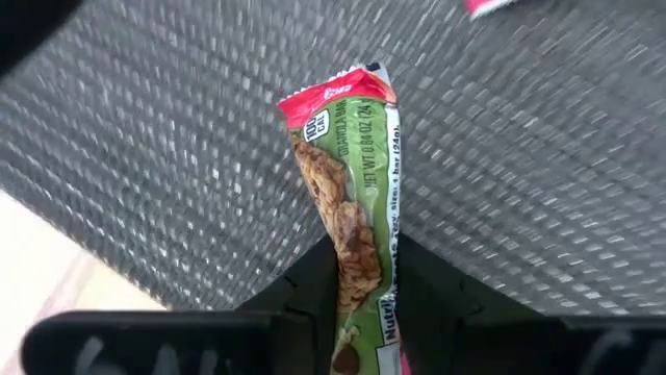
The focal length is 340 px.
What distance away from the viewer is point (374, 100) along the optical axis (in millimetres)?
89

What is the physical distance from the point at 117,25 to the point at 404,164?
13.9 centimetres

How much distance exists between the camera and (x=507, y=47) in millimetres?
136

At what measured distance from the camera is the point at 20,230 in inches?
5.52

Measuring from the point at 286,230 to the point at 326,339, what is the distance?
0.069 metres

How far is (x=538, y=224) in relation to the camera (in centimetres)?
12.8

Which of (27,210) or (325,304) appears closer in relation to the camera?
(325,304)

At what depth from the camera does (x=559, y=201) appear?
0.422 feet

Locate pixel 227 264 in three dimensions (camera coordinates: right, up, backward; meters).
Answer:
(-0.043, -0.029, -0.133)

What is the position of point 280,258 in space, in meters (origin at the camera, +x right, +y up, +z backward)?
(-0.021, -0.027, -0.132)

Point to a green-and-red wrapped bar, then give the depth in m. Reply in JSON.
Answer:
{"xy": [349, 156], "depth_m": 0.087}

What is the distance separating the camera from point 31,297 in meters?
0.137

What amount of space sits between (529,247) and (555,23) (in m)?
0.092

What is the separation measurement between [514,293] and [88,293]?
0.168 metres

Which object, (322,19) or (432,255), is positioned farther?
(322,19)

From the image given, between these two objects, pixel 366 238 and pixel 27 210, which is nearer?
pixel 366 238

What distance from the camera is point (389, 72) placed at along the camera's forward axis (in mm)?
138

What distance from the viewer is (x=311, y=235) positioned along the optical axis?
0.132 m
